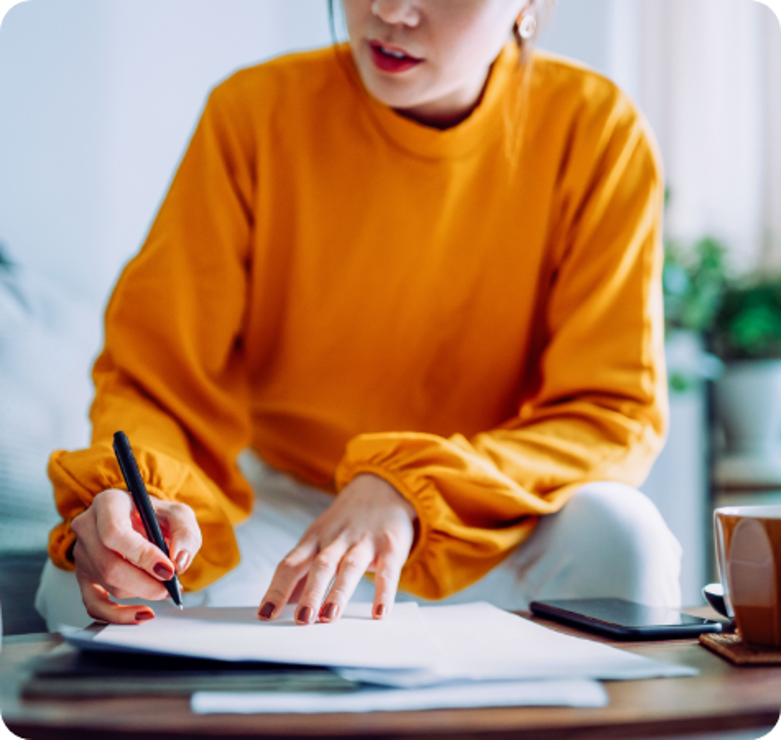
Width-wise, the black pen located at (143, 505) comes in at 1.2 cm.
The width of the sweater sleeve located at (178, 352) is 14.5 cm.
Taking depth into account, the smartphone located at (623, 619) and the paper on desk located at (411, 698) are 26.0 cm apart.
